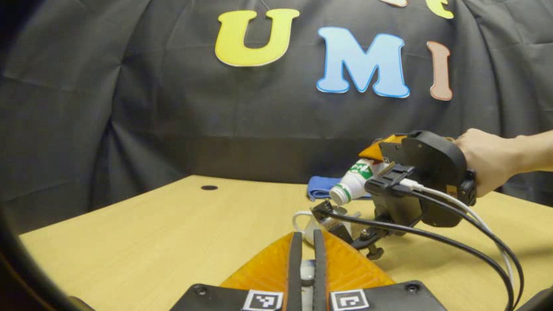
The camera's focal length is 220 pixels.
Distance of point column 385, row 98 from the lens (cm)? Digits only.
70.1

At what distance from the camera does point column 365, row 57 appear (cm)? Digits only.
68.9

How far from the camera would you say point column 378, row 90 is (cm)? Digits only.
69.8

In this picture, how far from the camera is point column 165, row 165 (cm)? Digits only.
82.4

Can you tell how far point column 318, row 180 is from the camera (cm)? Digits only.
72.4

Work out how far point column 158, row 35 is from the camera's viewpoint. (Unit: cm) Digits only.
72.4

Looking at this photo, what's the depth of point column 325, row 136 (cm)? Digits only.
74.1

